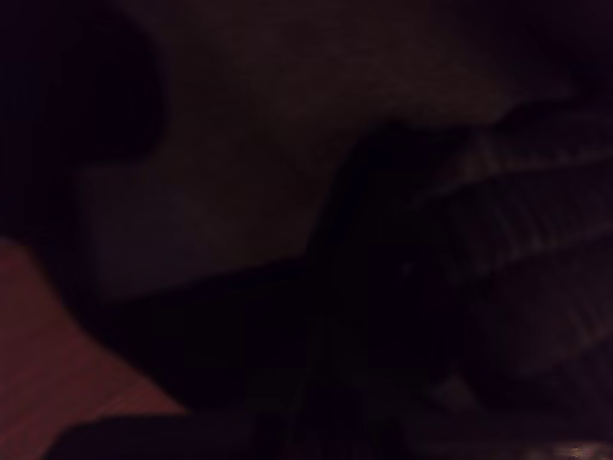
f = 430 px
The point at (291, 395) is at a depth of 0.085m.
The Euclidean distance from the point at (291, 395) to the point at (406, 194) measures 0.103m.
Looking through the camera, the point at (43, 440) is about 0.143m away.
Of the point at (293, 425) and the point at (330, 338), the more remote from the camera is the point at (330, 338).
